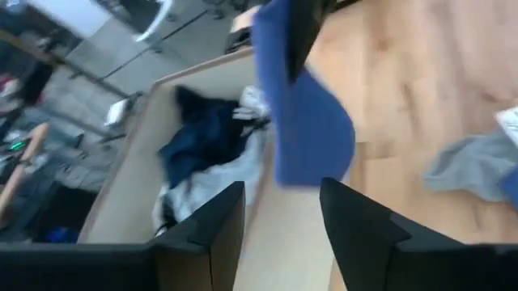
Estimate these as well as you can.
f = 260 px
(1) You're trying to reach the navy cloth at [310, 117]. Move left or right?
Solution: right
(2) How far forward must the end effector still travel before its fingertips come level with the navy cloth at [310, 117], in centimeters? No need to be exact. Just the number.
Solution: 5
